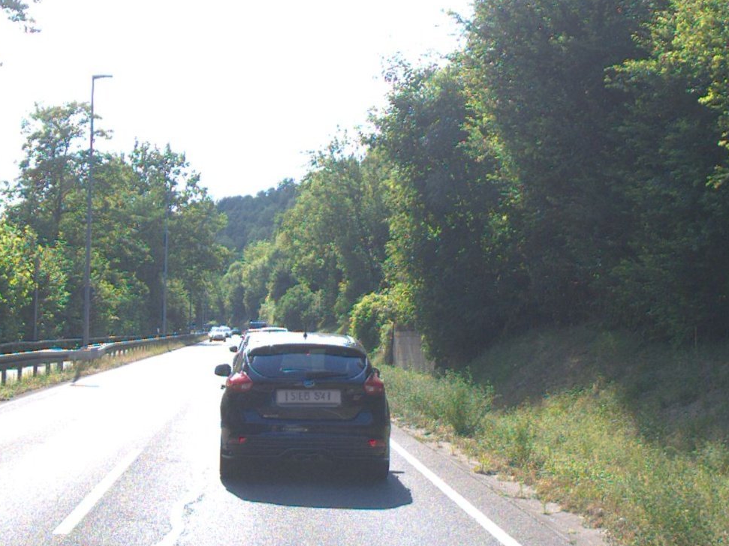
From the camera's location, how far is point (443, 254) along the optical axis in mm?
29252

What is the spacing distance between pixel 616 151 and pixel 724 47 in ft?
19.6

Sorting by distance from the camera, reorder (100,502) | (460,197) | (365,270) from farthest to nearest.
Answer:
(365,270)
(460,197)
(100,502)

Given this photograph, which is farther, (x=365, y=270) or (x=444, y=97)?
(x=365, y=270)

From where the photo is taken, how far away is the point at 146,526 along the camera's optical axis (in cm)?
907

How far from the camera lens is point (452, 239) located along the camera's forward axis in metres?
29.7

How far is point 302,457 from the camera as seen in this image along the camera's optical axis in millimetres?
12031

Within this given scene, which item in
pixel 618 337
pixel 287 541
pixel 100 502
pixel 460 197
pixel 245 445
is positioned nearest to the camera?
pixel 287 541

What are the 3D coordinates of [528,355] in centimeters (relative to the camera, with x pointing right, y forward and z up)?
(335, 2494, -162)

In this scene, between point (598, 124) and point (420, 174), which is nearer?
point (598, 124)

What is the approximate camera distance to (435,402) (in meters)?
20.2

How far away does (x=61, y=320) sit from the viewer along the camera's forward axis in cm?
5779

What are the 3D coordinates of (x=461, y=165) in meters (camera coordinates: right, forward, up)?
(2.24, 28.64, 2.39)

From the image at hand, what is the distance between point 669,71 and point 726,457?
587 cm

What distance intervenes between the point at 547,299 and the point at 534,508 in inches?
738

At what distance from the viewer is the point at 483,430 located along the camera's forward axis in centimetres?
1755

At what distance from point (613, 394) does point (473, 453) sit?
2899 millimetres

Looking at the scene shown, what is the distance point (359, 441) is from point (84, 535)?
12.1 feet

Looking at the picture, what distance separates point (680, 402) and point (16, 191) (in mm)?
60456

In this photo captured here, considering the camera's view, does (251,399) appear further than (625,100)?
No

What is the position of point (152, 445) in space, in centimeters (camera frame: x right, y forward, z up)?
(-270, 1530, -211)

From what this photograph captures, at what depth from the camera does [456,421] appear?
1811 cm

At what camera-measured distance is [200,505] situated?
10358 millimetres
